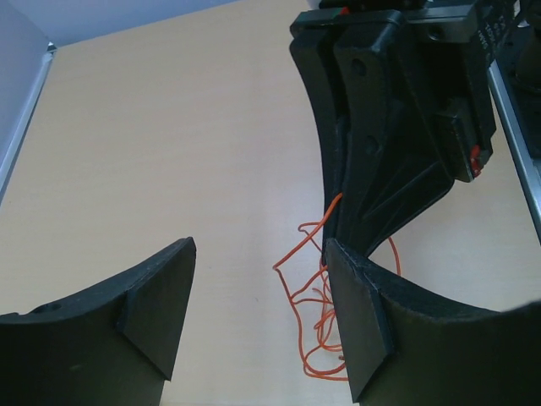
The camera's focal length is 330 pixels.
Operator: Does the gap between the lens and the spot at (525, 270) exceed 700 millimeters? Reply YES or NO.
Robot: NO
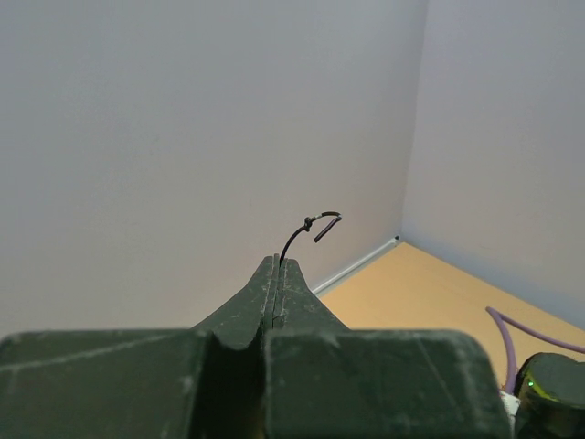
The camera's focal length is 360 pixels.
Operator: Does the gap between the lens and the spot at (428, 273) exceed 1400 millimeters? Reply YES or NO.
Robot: NO
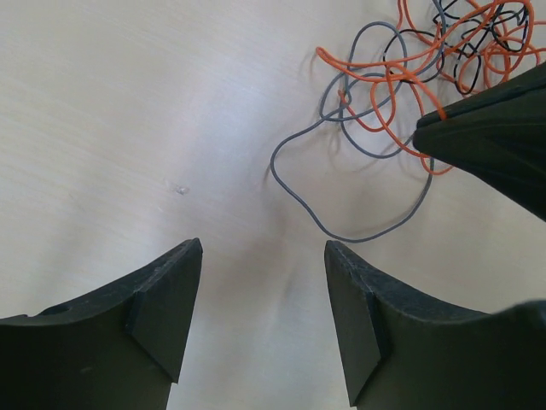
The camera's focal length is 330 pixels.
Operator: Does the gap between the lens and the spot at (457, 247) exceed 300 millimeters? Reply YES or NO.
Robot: NO
